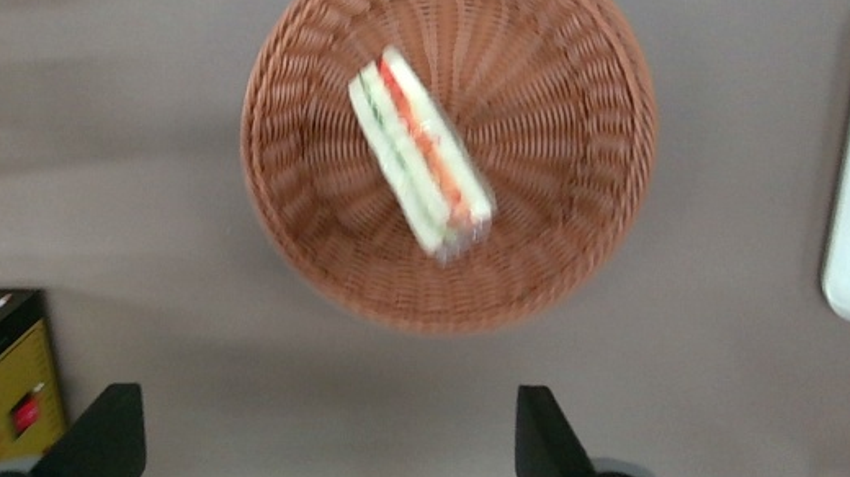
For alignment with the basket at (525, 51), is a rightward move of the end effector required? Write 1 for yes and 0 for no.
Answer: 1
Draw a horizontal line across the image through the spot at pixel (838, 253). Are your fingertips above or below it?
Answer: below
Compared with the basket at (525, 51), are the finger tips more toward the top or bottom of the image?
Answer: bottom
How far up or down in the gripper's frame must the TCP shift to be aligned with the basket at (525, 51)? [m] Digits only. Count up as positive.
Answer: 0.104
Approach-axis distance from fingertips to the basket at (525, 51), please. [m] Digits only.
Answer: 0.327
